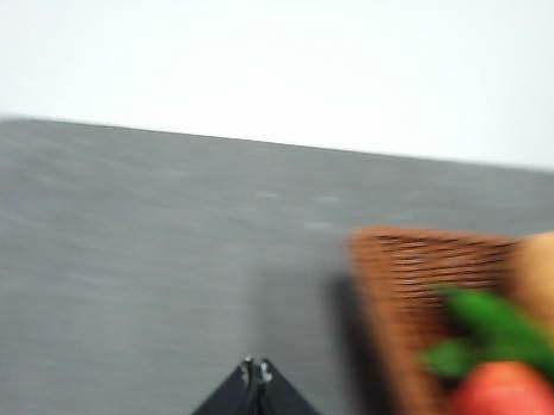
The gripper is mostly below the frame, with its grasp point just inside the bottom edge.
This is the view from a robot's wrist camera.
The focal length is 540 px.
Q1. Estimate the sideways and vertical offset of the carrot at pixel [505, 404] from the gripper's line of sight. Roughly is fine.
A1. 12 cm right / 9 cm down

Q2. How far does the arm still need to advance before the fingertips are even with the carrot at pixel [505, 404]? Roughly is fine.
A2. 13 cm

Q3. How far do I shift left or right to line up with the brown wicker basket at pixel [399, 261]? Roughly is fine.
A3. 10 cm right

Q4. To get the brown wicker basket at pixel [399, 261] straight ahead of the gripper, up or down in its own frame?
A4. down

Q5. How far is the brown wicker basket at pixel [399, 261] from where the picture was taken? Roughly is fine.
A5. 40 cm

